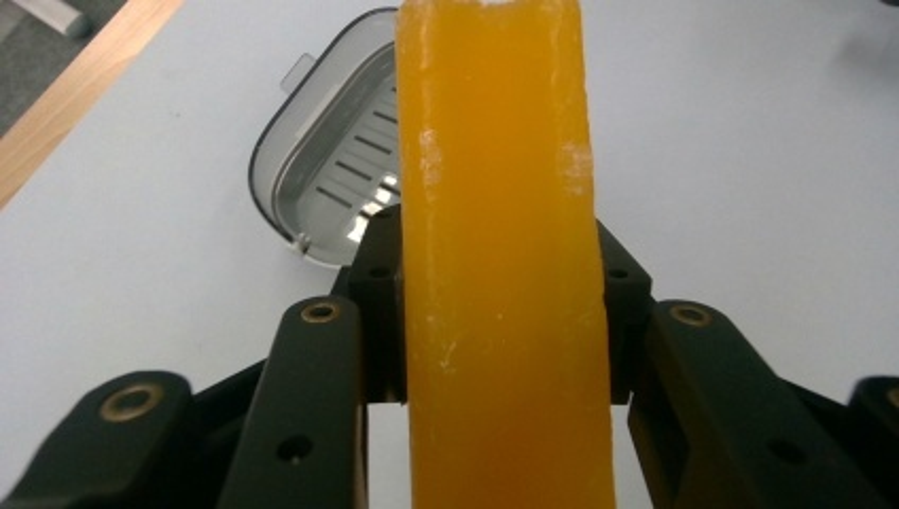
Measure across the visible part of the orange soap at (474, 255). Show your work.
True size: about 3.4 cm
Edge pixels: (403, 259), (600, 250)
Size in the image = sqrt((600 - 403)^2 + (259 - 250)^2) = 197 px
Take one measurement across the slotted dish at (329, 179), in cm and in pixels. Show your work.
True size: about 9.5 cm
Edge pixels: (322, 52), (325, 264)
Size in the image = sqrt((325 - 322)^2 + (264 - 52)^2) = 212 px
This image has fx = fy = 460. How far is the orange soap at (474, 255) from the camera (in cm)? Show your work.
Depth = focal length * true size / size in the image = 460 * 3.4 / 197 = 7.9 cm
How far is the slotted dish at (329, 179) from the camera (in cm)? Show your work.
Depth = focal length * true size / size in the image = 460 * 9.5 / 212 = 20.6 cm
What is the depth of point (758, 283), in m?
0.23
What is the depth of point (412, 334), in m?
0.08
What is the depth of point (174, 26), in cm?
30.1
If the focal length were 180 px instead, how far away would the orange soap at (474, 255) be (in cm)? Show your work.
Depth = focal length * true size / size in the image = 180 * 3.4 / 197 = 3.1 cm
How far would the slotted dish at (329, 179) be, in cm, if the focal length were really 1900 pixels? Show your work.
Depth = focal length * true size / size in the image = 1900 * 9.5 / 212 = 85.1 cm
